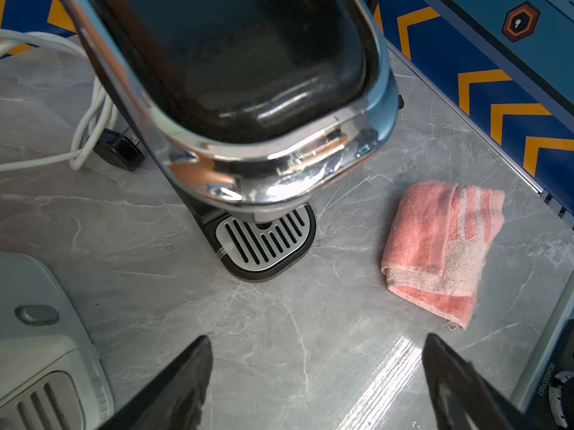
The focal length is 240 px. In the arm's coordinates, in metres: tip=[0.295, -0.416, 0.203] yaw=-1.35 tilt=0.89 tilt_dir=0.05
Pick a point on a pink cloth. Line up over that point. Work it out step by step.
Pink cloth: at (450, 218)
Going straight down, the gripper lands at: (285, 331)
Offset right in the image ≈ 0.177 m
Offset up in the image ≈ 0.109 m
Image right, in the arm's axes = (cos(yaw), sin(yaw)) = (cos(-1.35), sin(-1.35)) = (0.219, -0.976)
Image up, in the arm's axes = (-sin(yaw), cos(yaw)) = (0.976, 0.219)
Move = offset right × image right + offset up × image up = 0.177 × (0.219, -0.976) + 0.109 × (0.976, 0.219) = (0.145, -0.149) m
Goal = tip + move = (0.295, -0.416) + (0.145, -0.149) = (0.440, -0.565) m
Distance to move = √(0.145² + (-0.149)²) = 0.208 m
Lined up before moving (within 0.02 m)? 0.208 ≥ 0.02, so no
